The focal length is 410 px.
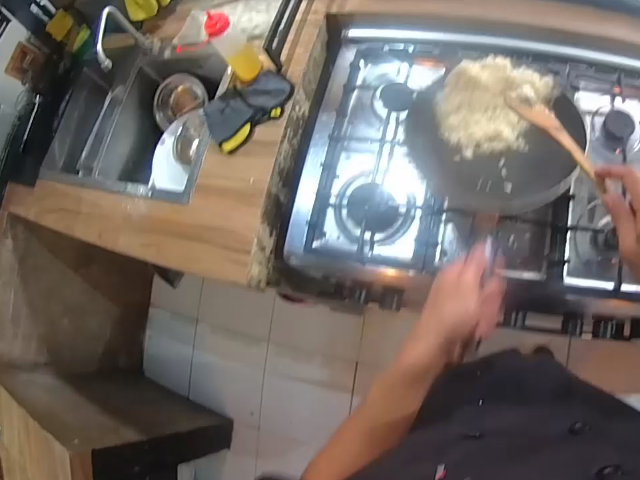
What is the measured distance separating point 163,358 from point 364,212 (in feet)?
5.166

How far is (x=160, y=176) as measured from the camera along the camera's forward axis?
3.546ft

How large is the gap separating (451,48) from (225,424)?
164.9 cm

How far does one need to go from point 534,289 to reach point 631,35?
0.593 m

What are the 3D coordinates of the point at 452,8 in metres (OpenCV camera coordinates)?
(0.267, -0.514, 0.769)

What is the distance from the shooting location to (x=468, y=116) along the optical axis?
60.2 cm

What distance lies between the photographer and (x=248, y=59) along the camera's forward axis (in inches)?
32.23

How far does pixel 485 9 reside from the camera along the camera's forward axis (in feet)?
2.433

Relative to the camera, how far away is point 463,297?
404 millimetres

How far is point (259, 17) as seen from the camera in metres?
0.920

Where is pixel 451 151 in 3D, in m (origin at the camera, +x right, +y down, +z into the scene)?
(0.203, -0.139, 0.608)

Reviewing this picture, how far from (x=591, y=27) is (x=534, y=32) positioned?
13.1cm

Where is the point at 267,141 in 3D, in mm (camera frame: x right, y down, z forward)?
(-111, -195, 812)

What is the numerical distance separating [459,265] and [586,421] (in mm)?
216

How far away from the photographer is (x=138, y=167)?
3.512ft

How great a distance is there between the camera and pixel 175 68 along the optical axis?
106.0 cm

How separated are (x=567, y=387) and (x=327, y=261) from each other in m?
0.535

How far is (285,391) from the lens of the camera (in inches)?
65.00
